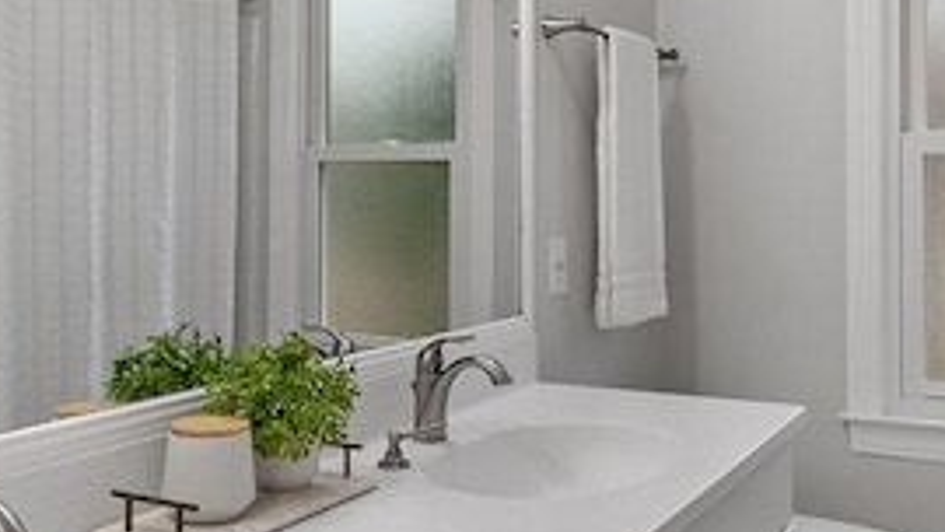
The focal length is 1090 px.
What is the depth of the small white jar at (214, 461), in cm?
120.1
